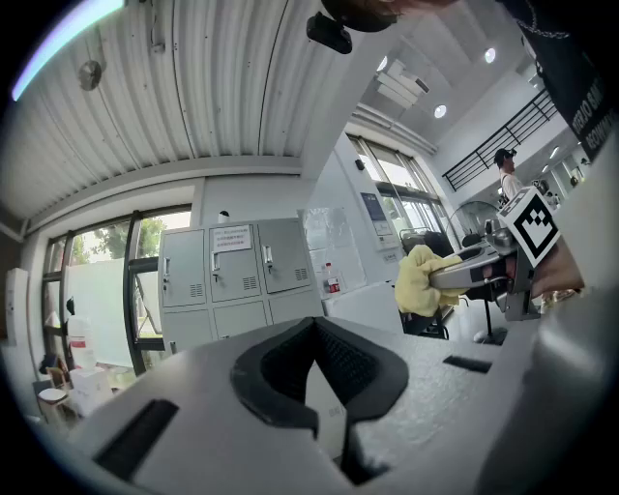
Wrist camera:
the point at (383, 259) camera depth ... 168.7 centimetres.
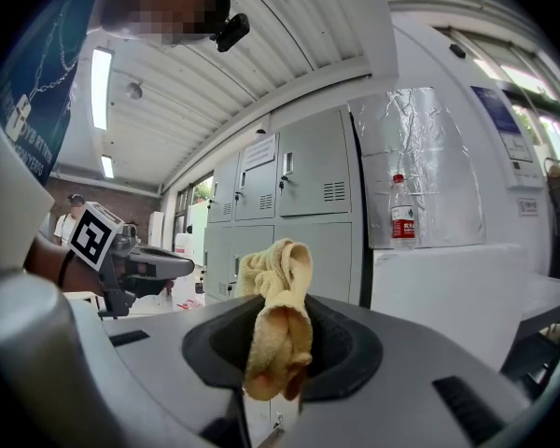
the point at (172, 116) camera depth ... 145.2 centimetres.
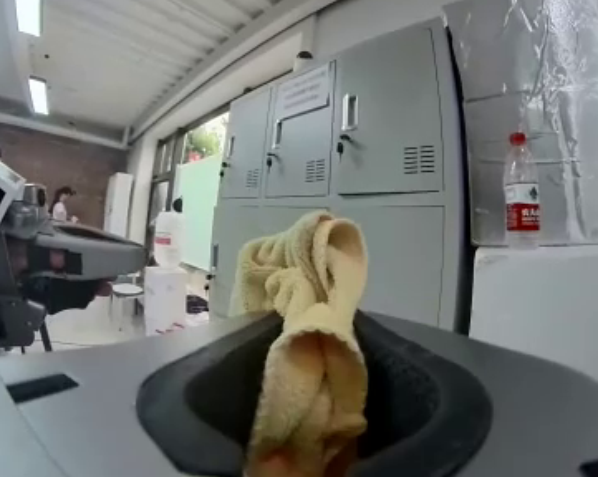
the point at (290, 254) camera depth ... 11.4 centimetres.
